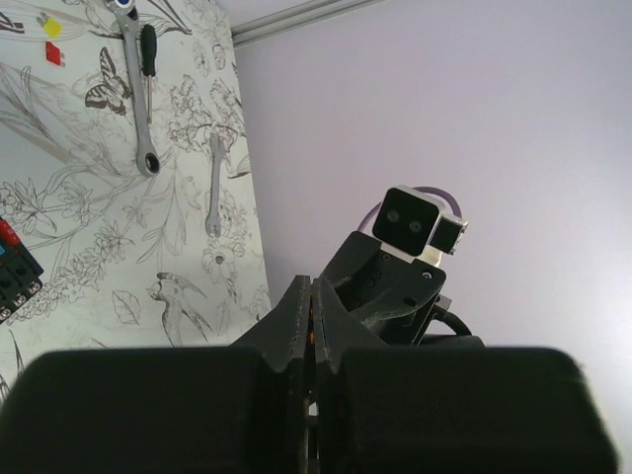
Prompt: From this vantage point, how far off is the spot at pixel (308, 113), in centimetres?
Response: 79.2

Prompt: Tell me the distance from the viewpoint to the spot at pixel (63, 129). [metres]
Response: 0.377

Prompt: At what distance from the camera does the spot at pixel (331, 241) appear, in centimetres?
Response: 77.8

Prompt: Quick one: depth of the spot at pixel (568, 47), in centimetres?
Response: 68.4

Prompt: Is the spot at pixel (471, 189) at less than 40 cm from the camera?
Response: Nope.

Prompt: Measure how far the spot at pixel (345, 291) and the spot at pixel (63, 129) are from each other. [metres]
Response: 0.337

